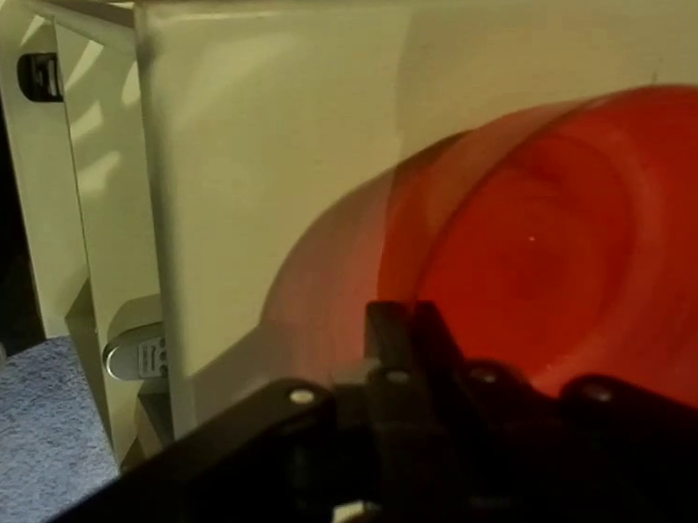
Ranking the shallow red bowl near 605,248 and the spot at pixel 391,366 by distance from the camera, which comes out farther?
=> shallow red bowl near 605,248
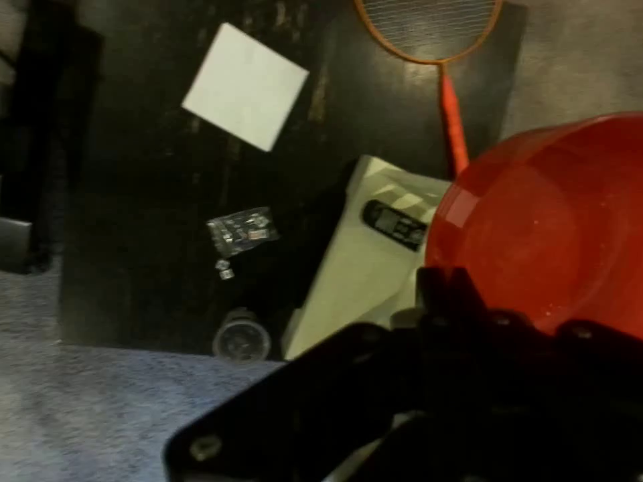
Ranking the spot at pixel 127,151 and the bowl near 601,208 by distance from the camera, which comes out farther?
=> spot at pixel 127,151
